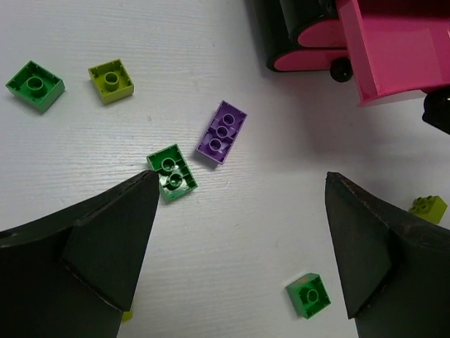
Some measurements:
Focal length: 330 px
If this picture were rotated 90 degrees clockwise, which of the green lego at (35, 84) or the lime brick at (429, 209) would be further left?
the lime brick
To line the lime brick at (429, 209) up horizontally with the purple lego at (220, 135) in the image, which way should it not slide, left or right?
right
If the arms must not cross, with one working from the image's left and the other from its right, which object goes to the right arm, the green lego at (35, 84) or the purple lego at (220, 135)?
the purple lego
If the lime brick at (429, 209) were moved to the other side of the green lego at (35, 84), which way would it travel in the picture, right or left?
left
